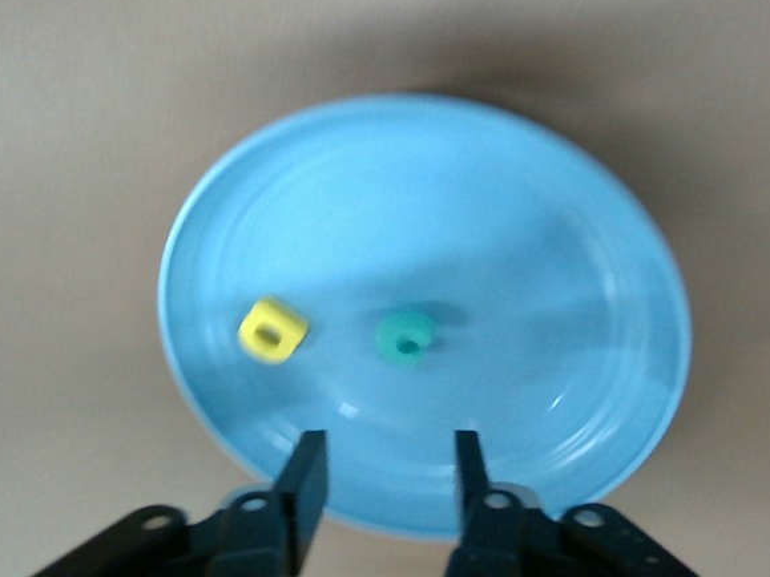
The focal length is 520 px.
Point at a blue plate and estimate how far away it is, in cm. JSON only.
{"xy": [374, 212], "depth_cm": 18.9}
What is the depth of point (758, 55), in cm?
15.5
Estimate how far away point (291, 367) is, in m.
0.225
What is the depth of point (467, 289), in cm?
19.8
